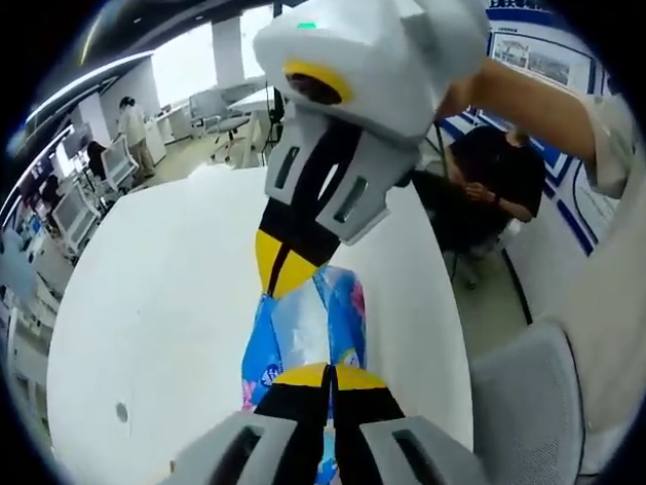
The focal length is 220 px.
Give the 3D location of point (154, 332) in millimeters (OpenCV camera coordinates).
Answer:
(-311, 152, 280)

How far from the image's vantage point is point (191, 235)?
0.435m

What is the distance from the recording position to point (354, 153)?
4.04 inches

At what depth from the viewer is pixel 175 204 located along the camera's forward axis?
526mm

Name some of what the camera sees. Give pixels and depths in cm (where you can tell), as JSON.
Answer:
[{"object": "blue packet", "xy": [306, 327], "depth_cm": 13.4}, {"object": "windows", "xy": [188, 63]}]

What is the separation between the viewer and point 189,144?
3018 mm

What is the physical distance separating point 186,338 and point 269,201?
30.5cm

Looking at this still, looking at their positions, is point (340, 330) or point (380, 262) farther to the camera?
point (380, 262)

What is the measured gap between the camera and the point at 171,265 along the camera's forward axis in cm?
38.0

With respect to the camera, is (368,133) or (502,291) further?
(502,291)

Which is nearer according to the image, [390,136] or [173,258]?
[390,136]

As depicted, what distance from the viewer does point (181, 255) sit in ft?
1.302

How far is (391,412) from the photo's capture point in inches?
2.16

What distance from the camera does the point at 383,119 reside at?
0.073 meters

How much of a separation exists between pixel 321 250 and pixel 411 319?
0.825 feet

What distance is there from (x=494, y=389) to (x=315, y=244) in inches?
13.33

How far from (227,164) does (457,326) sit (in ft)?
8.534

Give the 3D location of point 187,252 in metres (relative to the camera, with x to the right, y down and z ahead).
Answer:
(-0.293, 0.014, 0.402)
